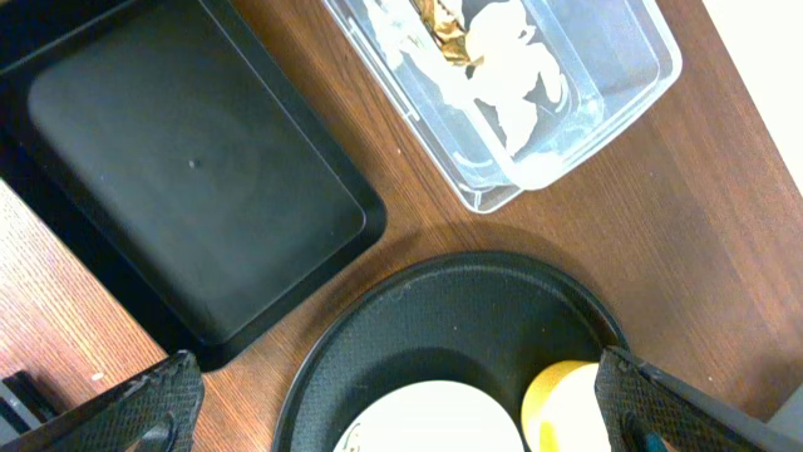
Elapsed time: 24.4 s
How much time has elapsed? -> The elapsed time is 24.4 s.
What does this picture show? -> A wooden surface seen from above holds a black rectangular tray, a clear plastic container with crumpled white and gold-brown material inside, and a round black tray with a white round item and a yellow and white item, with dark gripper parts at the lower edge.
Need the left-right offset of the flat black tray @ <188, 188> wrt the fingertips. In cm, please. Number only. Count right as positive. -> -16.6
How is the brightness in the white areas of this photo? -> The white areas are very bright and look overexposed.
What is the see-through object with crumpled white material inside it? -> A clear plastic container
